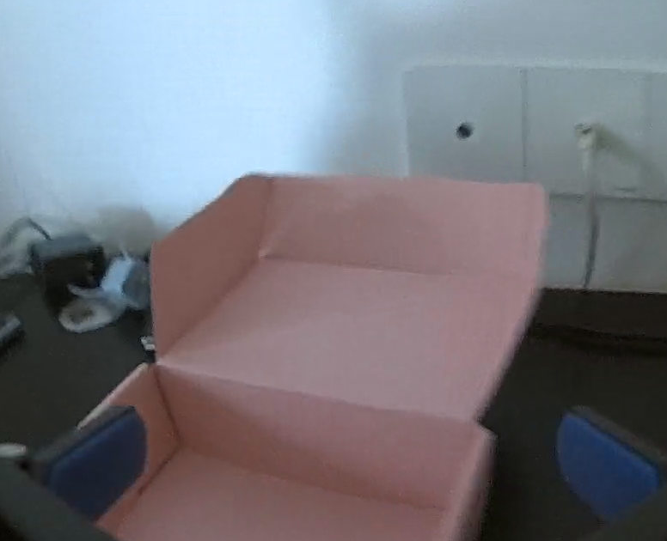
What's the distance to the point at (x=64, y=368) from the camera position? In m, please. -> 0.426
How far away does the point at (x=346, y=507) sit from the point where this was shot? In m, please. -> 0.288
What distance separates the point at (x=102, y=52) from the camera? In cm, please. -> 51.3
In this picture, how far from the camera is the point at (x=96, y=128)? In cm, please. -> 55.1
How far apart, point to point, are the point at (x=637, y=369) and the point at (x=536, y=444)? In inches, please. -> 3.6
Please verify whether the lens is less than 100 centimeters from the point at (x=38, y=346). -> yes
